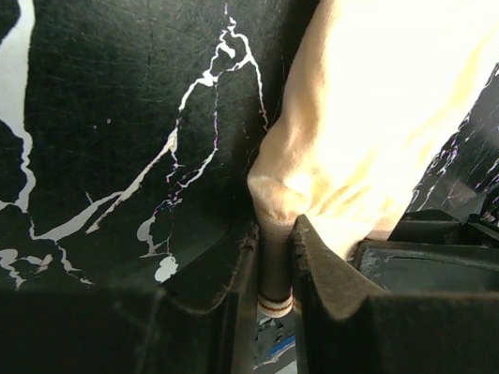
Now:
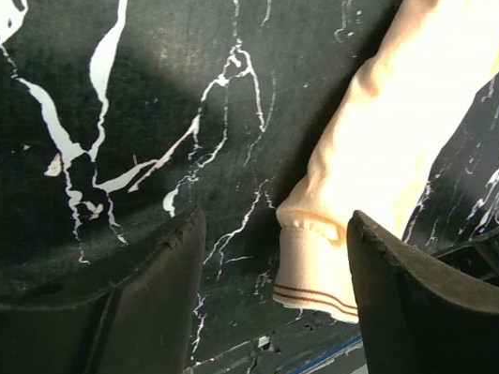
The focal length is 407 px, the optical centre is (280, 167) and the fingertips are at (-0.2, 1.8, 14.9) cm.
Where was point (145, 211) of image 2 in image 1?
[114, 248]
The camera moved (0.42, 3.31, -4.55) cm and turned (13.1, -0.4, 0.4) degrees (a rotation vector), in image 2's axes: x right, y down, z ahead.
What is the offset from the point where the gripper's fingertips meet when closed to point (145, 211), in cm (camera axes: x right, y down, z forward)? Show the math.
In image 1: (114, 248)
Lens distortion: small
With the camera's turn undone = (114, 248) rotated by (-13.1, 0.4, -0.4) degrees = (106, 352)
Disparity in y = 352 - 211 = 141 px
Pixels from centre = 352 - 167 = 185 px
Depth = (focal length * move down - pixels from centre * move ahead) / disparity = (407 * 3.31 - 185 * (-4.55)) / 141 = (1347.17 - (-841.75)) / 141 = 2188.92 / 141 = 15.5 cm
Right of the camera = (x - centre x) * depth / focal length = (145 - 280) * 15.5 / 407 = -5.1 cm
Down from the camera = (y - centre y) * depth / focal length = (211 - 167) * 15.5 / 407 = 1.7 cm
From the fingertips = (right, down, depth) - fingertips = (-5.1, 1.7, 15.5) - (-0.2, 1.8, 14.9) = (-4.9, -0.1, 0.6) cm
Would the fingertips close on that exact spot? maybe
